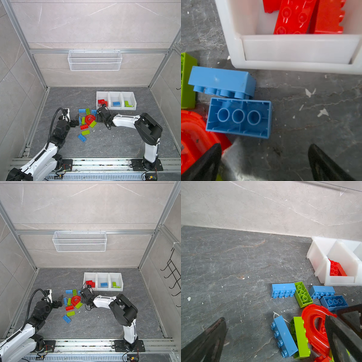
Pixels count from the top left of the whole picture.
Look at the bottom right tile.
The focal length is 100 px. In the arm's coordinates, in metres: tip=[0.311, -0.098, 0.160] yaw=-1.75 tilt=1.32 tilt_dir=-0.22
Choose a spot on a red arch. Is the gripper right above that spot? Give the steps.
Red arch: at (314, 322)
Spot straight below the gripper: (264, 358)
Gap right in the picture: about 0.108 m
Gap up in the picture: about 0.058 m
Picture right, in the arm's axes = (cos(yaw), sin(yaw)) = (cos(-1.75), sin(-1.75)) = (-0.178, -0.984)
Picture up, in the arm's axes = (-sin(yaw), cos(yaw)) = (0.984, -0.178)
Move = gap right * picture right + gap up * picture up = 0.108 * (-0.178, -0.984) + 0.058 * (0.984, -0.178) = (0.038, -0.117) m
New position = tip + move = (0.311, -0.098) + (0.038, -0.117) = (0.349, -0.215) m
Distance to move = sqrt(0.038^2 + (-0.117)^2) = 0.123 m
Lined up (within 0.02 m)? 0.123 >= 0.02, so no
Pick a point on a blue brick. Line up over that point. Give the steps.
Blue brick: at (283, 336)
Spot straight below the gripper: (264, 358)
Gap right in the picture: about 0.032 m
Gap up in the picture: about 0.026 m
Picture right, in the arm's axes = (cos(yaw), sin(yaw)) = (cos(-1.75), sin(-1.75)) = (-0.178, -0.984)
Picture up, in the arm's axes = (-sin(yaw), cos(yaw)) = (0.984, -0.178)
Move = gap right * picture right + gap up * picture up = 0.032 * (-0.178, -0.984) + 0.026 * (0.984, -0.178) = (0.020, -0.036) m
New position = tip + move = (0.311, -0.098) + (0.020, -0.036) = (0.331, -0.134) m
Distance to move = sqrt(0.020^2 + (-0.036)^2) = 0.041 m
Lined up before moving (within 0.02 m)? 0.041 >= 0.02, so no
